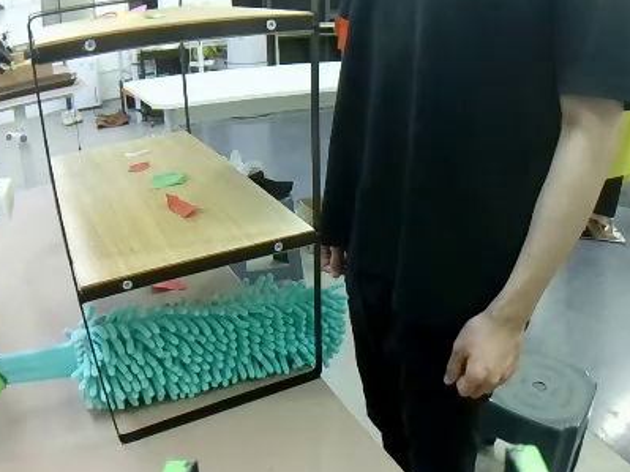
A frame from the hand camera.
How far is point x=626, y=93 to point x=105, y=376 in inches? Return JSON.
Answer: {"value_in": 22.0}
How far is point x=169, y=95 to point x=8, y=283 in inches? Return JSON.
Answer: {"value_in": 52.8}
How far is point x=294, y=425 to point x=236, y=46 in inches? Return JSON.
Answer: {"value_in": 207.4}
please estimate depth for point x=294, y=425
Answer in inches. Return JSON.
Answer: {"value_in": 19.6}
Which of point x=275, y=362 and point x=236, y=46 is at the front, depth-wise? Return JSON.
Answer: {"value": "point x=275, y=362"}
